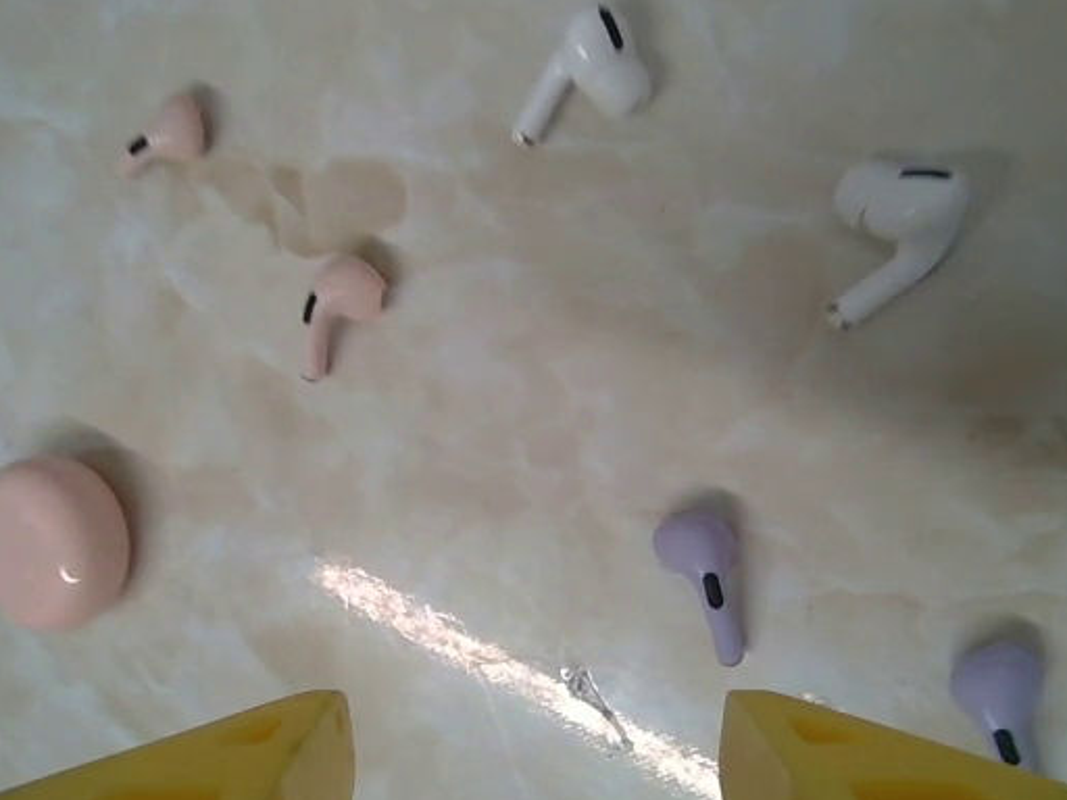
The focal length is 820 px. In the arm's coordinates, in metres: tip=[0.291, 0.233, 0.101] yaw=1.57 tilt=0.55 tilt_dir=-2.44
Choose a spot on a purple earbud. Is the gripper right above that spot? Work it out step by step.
Purple earbud: at (709, 576)
Where the gripper would land: (682, 573)
Gap right in the picture ~ 0.007 m
Gap up in the picture ~ 0.001 m
Picture right, in the arm's axes = (cos(yaw), sin(yaw)) = (cos(1.57), sin(1.57)) = (0.001, 1.000)
Picture up, in the arm's axes = (-sin(yaw), cos(yaw)) = (-1.000, 0.001)
Move = gap right * picture right + gap up * picture up = 0.007 * (0.001, 1.000) + 0.001 * (-1.000, 0.001) = (-0.001, 0.007) m
New position = tip + move = (0.291, 0.233) + (-0.001, 0.007) = (0.290, 0.240) m
Distance to move = sqrt((-0.001)**2 + 0.007**2) = 0.007 m
Lined up (within 0.02 m)? 0.007 < 0.02, so yes
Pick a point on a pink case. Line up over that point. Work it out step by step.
Pink case: at (51, 540)
Where the gripper would land: (682, 573)
Gap right in the picture ~ -0.167 m
Gap up in the picture ~ -0.001 m
Picture right, in the arm's axes = (cos(yaw), sin(yaw)) = (cos(1.57), sin(1.57)) = (0.001, 1.000)
Picture up, in the arm's axes = (-sin(yaw), cos(yaw)) = (-1.000, 0.001)
Move = gap right * picture right + gap up * picture up = -0.167 * (0.001, 1.000) + (-0.001) * (-1.000, 0.001) = (0.001, -0.167) m
New position = tip + move = (0.291, 0.233) + (0.001, -0.167) = (0.292, 0.066) m
Distance to move = sqrt(0.001**2 + (-0.167)**2) = 0.167 m
Lined up before the move (within 0.02 m)? 0.167 >= 0.02, so no
